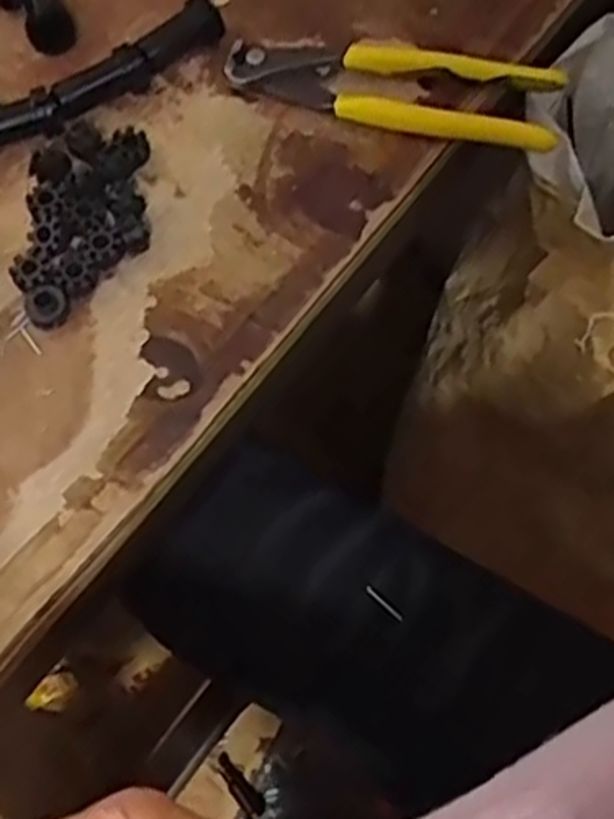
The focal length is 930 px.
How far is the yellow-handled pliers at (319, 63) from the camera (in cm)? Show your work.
Edge pixels: (226, 78), (554, 134)
Real size across the view ≈ 16.5 cm
Apparent size = √((554 - 226)² + (134 - 78)²) = 333 px
Depth = focal length × real size / apparent size = 930 × 16.5 / 333 = 46.1 cm
